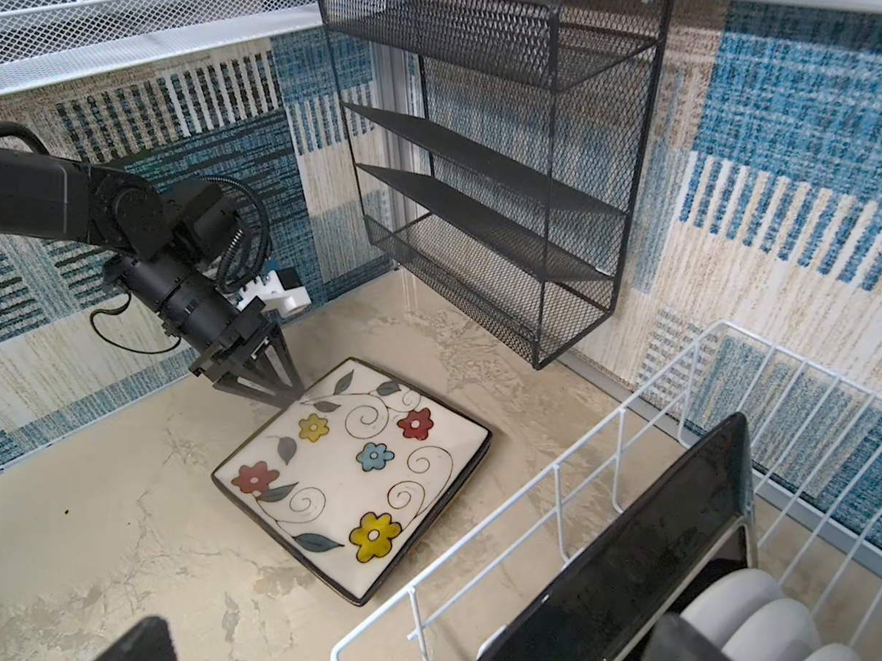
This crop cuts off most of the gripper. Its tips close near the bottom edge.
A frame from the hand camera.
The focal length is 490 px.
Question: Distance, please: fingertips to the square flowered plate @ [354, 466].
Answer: about 0.424 m

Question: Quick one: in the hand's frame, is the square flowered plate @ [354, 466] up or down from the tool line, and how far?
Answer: down by 0.222 m

